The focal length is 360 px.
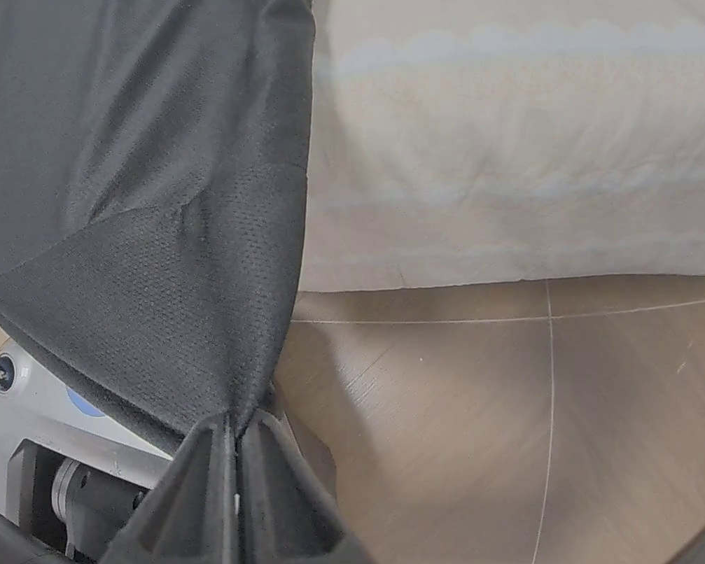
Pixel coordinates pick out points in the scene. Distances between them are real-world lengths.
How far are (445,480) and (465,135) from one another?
0.482 meters

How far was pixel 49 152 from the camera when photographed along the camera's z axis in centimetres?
16.0

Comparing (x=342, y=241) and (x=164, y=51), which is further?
(x=342, y=241)

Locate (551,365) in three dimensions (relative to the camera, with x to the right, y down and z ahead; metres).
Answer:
(0.281, 0.118, 0.510)

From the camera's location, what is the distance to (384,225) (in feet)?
0.707

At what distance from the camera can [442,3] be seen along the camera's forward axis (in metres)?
0.150

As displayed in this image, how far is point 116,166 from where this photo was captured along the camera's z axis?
14.6 centimetres

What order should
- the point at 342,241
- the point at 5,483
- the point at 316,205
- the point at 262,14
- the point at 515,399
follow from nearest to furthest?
the point at 262,14 → the point at 316,205 → the point at 342,241 → the point at 5,483 → the point at 515,399

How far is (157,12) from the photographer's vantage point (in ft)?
0.539

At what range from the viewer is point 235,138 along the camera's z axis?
0.135 m

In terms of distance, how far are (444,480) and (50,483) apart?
1.697 feet

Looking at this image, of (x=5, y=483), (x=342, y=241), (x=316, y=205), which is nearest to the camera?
(x=316, y=205)

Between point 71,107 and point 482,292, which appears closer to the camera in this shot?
point 71,107

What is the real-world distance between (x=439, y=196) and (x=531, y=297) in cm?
40.6

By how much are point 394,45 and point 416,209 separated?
3.36 inches

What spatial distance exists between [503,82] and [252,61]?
0.372 ft

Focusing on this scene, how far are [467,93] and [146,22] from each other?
0.628 ft

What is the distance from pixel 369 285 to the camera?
0.292 meters

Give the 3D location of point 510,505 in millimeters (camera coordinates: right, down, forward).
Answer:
(236, 308, 485)

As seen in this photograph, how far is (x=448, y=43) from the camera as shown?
0.147 m

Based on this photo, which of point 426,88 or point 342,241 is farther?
point 342,241

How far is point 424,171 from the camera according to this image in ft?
0.577

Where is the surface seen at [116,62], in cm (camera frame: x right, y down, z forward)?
(-13.5, -13.3, 16.1)
